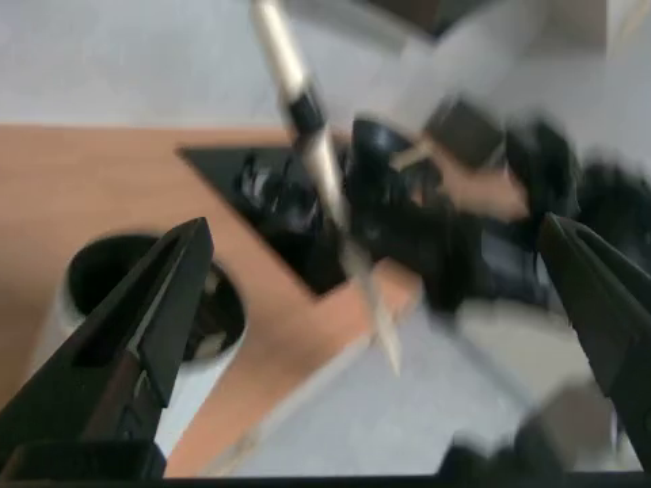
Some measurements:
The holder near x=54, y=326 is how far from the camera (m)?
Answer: About 0.298 m.
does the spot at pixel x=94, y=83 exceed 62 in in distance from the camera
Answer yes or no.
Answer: No.
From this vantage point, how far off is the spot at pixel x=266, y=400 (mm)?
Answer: About 585 mm.
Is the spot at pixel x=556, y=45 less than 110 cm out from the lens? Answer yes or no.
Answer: No.
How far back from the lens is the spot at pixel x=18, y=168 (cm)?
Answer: About 66.0 cm.
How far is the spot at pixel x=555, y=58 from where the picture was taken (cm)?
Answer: About 177.9 cm.
